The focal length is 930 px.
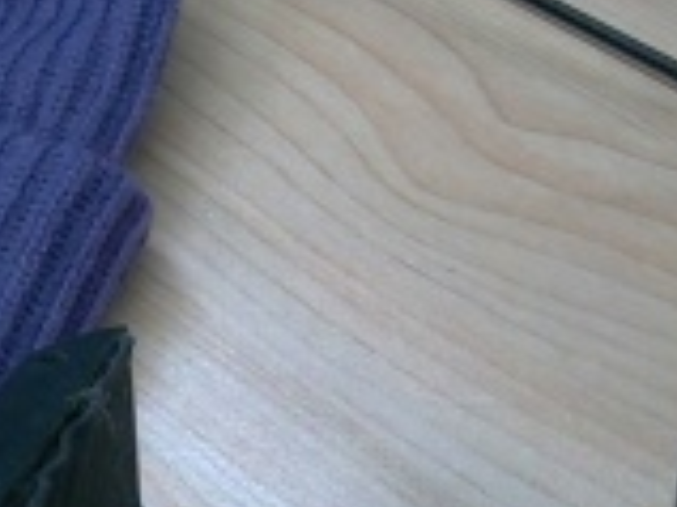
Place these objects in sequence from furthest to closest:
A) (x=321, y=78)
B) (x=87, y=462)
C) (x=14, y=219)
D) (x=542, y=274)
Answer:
(x=321, y=78) > (x=542, y=274) > (x=14, y=219) > (x=87, y=462)

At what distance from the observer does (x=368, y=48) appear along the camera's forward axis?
0.686 feet

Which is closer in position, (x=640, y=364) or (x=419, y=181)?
(x=640, y=364)

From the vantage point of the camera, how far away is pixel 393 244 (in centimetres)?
17.8

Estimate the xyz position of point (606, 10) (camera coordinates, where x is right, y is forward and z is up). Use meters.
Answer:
(0.060, 0.211, 0.054)

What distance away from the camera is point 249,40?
21.3cm

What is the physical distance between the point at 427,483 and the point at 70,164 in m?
0.080

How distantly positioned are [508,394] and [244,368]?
0.047 metres

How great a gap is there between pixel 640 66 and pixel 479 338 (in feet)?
0.252

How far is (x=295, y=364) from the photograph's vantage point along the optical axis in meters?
0.164

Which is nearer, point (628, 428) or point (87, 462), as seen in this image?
point (87, 462)

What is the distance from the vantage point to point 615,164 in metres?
0.187

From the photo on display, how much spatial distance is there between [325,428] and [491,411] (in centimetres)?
2.9

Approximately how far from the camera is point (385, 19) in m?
0.214

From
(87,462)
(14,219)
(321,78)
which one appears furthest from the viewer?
(321,78)

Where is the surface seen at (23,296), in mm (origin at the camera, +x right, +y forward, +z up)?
(-50, 145, -7)

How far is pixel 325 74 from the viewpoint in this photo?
0.674 ft

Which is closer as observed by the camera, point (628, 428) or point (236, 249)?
point (628, 428)

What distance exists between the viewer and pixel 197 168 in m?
0.192

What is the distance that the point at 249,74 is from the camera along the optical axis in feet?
0.678

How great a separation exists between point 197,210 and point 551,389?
77mm

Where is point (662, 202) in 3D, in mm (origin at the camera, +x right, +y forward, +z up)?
(62, 181, 10)

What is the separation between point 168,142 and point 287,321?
2.05 inches
